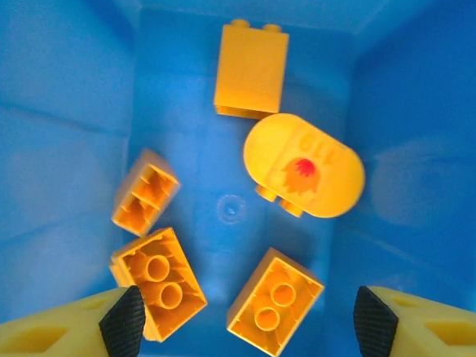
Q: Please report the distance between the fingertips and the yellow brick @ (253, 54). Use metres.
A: ~0.112 meters.
